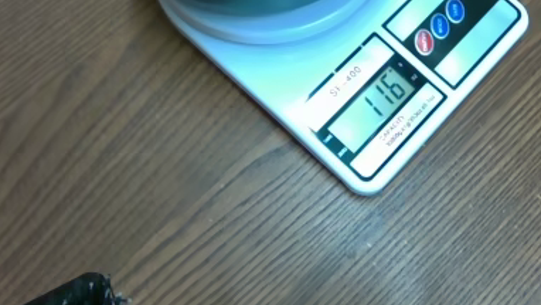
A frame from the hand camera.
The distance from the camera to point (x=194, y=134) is 0.278 m.
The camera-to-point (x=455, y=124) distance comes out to 0.255 m.
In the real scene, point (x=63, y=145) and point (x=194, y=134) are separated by 0.078 m, point to point.
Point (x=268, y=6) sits 0.221 m from the camera.
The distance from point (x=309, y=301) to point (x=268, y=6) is 0.150 m.
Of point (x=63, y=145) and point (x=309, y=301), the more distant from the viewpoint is point (x=63, y=145).
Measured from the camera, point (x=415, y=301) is 0.232 m away.
